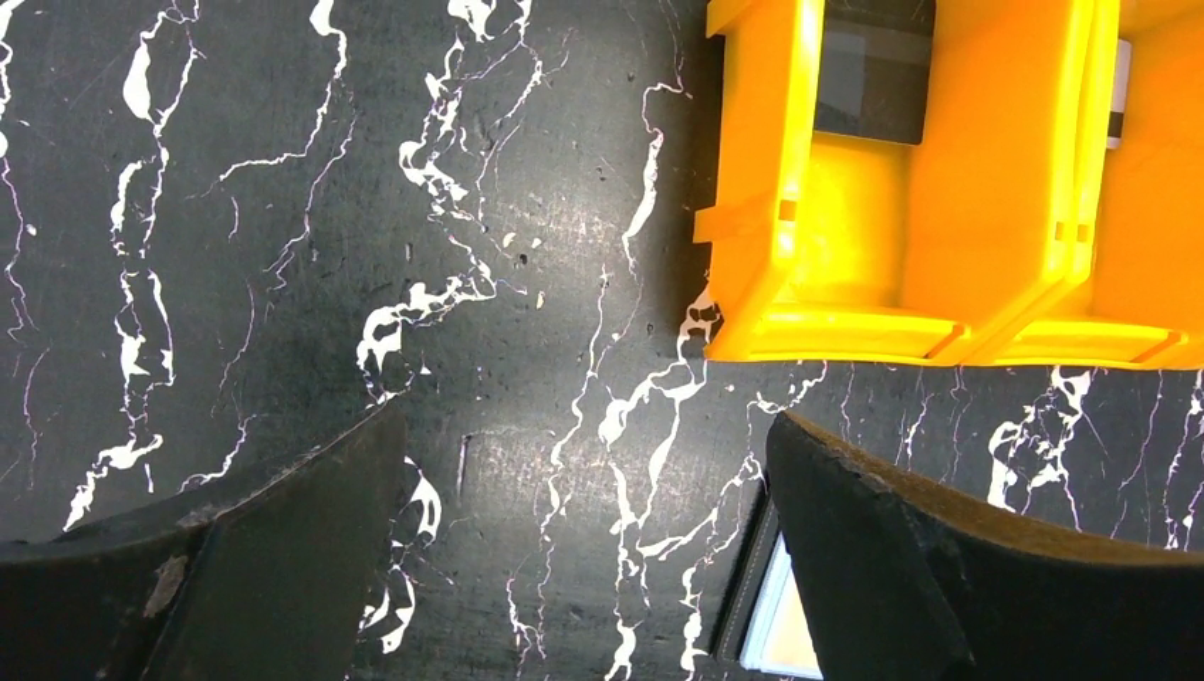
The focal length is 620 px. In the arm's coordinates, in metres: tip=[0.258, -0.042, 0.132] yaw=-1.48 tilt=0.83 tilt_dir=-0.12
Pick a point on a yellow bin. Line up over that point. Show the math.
Yellow bin: pixel (896, 251)
Going straight down, the gripper lands at: (521, 368)
Error right in the image ≈ 0.179 m
Error up in the image ≈ 0.053 m
Image right, in the arm's axes = (cos(yaw), sin(yaw)) = (cos(-1.48), sin(-1.48)) = (0.091, -0.996)
Image up, in the arm's axes = (-sin(yaw), cos(yaw)) = (0.996, 0.091)
Move = error right * image right + error up * image up = 0.179 * (0.091, -0.996) + 0.053 * (0.996, 0.091) = (0.069, -0.173) m
Goal = tip + move = (0.258, -0.042) + (0.069, -0.173) = (0.327, -0.215) m
Length of the move = sqrt(0.069^2 + (-0.173)^2) = 0.186 m
Lined up to begin with (within 0.02 m)? 0.186 >= 0.02, so no
